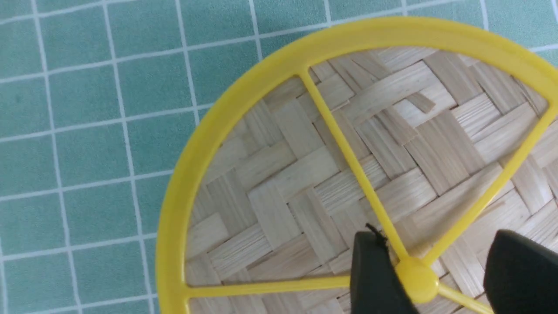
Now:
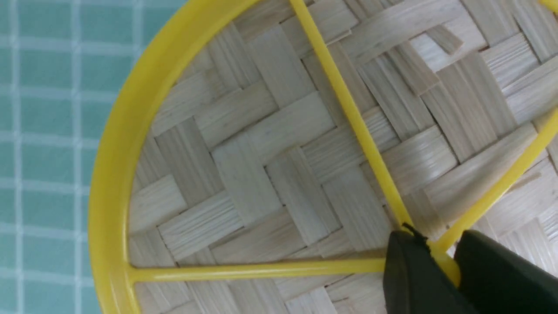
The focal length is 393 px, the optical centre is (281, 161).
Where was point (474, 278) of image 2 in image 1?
on the gripper
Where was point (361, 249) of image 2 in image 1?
out of view
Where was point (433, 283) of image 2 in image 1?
on the gripper
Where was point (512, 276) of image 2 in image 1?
on the gripper
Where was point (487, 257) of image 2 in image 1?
on the gripper
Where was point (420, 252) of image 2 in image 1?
on the gripper
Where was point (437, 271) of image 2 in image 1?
on the gripper
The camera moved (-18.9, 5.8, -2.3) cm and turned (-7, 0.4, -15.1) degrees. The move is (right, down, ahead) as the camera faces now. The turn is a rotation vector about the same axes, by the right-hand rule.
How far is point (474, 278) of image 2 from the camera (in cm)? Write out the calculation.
Match in image 1: it moves with the camera, so can't triangulate
Estimated depth ≈ 9.9 cm
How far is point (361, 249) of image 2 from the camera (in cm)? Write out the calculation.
Match in image 1: out of view, so can't triangulate
Estimated depth ≈ 13.6 cm
